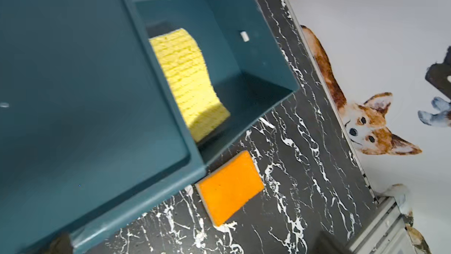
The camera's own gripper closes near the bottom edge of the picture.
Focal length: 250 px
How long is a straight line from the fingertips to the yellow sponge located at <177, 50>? 19.9 cm.
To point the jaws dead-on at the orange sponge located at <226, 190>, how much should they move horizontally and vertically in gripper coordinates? 5.2 cm to the right, 21.6 cm down.
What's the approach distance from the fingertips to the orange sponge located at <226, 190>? 24.4 cm.
